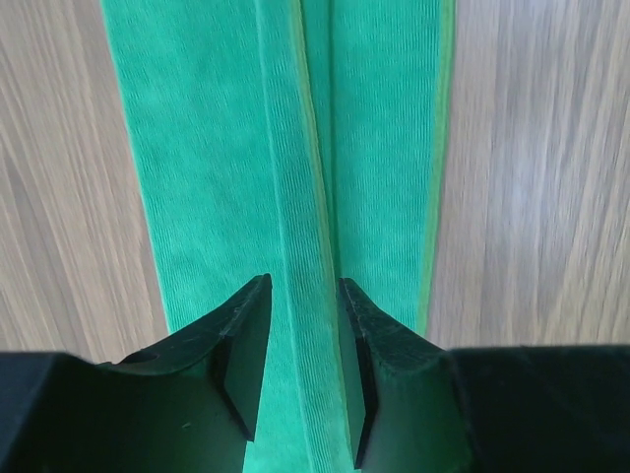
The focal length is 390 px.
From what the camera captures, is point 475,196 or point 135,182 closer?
point 475,196

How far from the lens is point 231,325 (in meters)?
0.10

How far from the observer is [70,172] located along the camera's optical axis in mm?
207

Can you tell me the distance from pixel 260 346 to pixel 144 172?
12.1 centimetres

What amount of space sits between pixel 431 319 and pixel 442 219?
0.05 m

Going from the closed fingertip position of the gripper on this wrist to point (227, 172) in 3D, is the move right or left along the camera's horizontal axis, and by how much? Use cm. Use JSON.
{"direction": "left", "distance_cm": 3.7}

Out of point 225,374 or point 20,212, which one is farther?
point 20,212

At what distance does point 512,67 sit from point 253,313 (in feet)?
0.44

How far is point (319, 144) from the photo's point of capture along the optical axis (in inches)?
6.65

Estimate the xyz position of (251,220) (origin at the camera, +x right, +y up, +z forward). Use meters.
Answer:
(-0.033, 0.011, 0.190)

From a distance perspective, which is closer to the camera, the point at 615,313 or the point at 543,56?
the point at 543,56

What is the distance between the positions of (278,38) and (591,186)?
0.14 metres

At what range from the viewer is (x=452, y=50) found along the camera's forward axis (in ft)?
0.49

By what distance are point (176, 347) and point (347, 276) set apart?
0.385 ft

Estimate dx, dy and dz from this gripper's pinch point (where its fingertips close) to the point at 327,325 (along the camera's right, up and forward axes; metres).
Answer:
(0.011, -0.027, 0.051)

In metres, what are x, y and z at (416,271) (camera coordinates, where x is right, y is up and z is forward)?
(0.047, -0.014, 0.184)

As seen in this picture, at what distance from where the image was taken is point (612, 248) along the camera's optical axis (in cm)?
16.6

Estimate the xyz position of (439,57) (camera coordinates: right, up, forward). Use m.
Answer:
(0.048, 0.073, 0.151)

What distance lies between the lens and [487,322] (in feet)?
0.62

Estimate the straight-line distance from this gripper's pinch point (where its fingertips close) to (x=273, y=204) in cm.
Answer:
5.1

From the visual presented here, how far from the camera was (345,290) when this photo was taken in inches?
4.95

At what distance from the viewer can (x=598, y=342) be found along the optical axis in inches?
7.17

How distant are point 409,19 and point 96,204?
0.18 metres

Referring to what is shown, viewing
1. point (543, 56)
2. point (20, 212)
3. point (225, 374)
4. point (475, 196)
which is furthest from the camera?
point (20, 212)

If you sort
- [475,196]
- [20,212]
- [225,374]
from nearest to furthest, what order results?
[225,374] < [475,196] < [20,212]

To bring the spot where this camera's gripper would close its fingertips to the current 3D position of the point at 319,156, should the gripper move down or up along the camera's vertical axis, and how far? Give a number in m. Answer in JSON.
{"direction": "up", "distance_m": 0.054}

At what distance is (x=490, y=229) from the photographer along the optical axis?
17.3 cm
